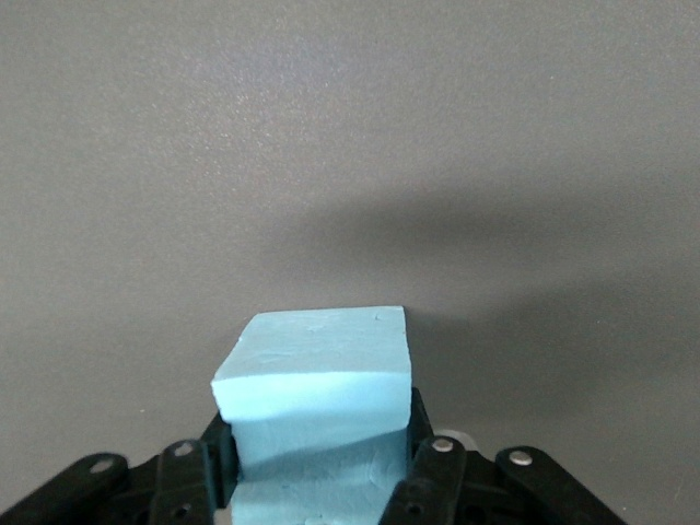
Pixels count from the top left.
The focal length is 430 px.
Guess how far the blue block at (318,373) is from the lens.
=> Approx. 12.4 cm.
Is it the case that pixel (566,138) is closer to the camera than pixel (267,485)?
=> No.
Give the depth of pixel (415,45) relative to the camera.
=> Approx. 15.3 cm.
Please estimate how far the blue block at (318,373) lies from pixel (566,138).
=> Approx. 12.4 cm.
how far is it pixel (290,104) to pixel (415,45)
=> Approx. 5.0 cm.
What's the camera depth reading for pixel (364,160)?
=> Approx. 16.3 cm.
Tell me the distance from the viewpoint to pixel (97,93).
=> Approx. 16.3 cm.
